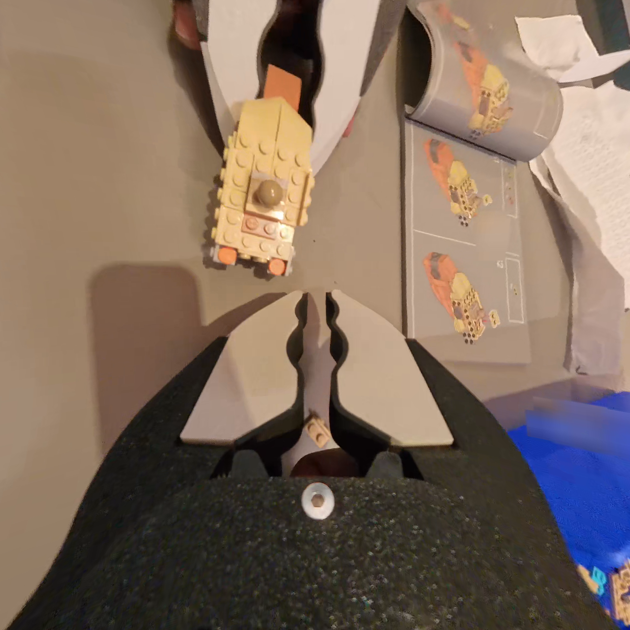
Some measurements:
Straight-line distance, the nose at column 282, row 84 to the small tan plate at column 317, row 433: 7.2 inches.
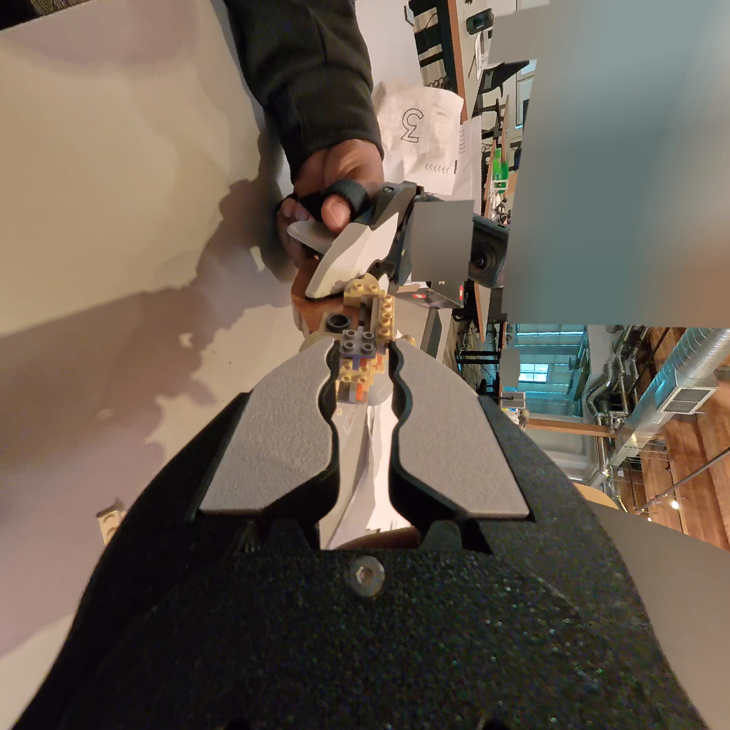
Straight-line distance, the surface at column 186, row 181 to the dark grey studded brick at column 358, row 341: 6.8 inches.
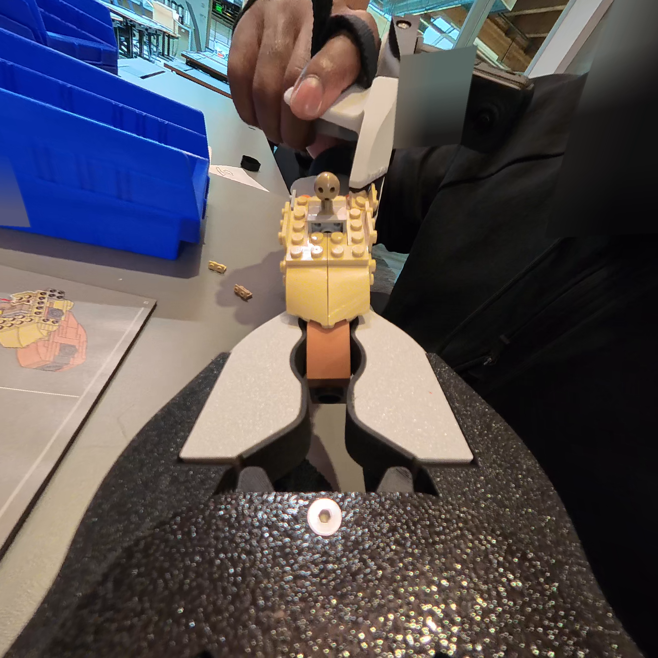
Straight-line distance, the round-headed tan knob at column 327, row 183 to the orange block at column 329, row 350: 2.5 inches.
